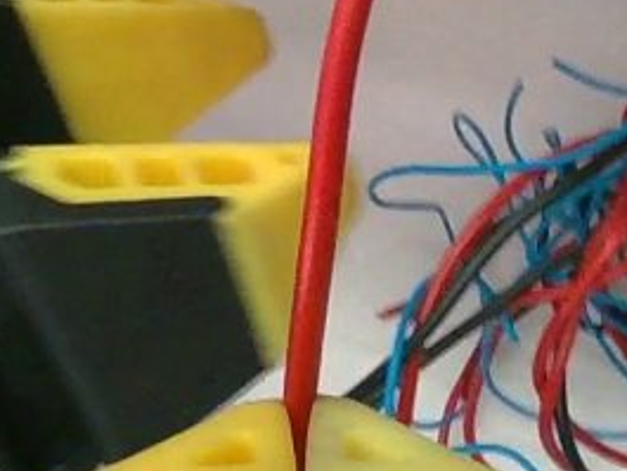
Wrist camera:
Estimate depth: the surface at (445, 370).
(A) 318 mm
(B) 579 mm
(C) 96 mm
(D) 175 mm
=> (A) 318 mm
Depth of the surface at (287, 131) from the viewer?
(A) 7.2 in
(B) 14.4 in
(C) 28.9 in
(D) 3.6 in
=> (B) 14.4 in
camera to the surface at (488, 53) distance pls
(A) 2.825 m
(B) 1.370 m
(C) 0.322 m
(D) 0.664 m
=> (C) 0.322 m
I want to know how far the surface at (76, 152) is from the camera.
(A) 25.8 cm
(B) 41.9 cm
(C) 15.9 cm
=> (C) 15.9 cm
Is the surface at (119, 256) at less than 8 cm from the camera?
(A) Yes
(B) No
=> (B) No
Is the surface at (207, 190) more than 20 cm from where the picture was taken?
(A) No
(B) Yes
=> (A) No
